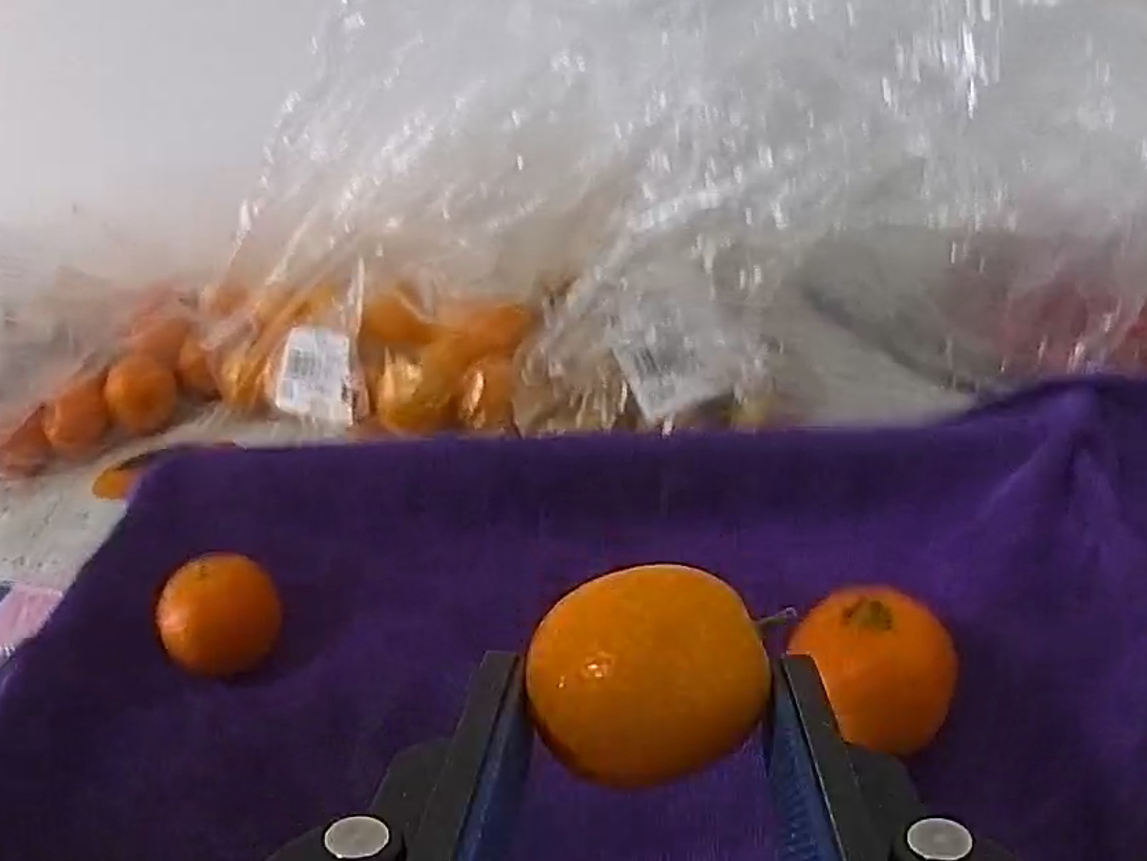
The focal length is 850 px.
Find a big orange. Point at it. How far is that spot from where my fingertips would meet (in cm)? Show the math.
Where the fingertips would meet: pixel (655, 699), depth: about 12.9 cm
Big orange: pixel (650, 666), depth: about 10.4 cm
Forward = object depth - fingertip depth = 10.4 - 12.9 = -2.5 cm
Right of the fingertips: about -0.1 cm
Down from the fingertips: about -1.2 cm
Straight-line distance = sqrt(forward^2 + right^2 + down^2) = sqrt((-2.5)^2 + (-0.1)^2 + (-1.2)^2) = 2.8 cm
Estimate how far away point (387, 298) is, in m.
0.340
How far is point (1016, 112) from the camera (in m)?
0.219
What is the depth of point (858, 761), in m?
0.095
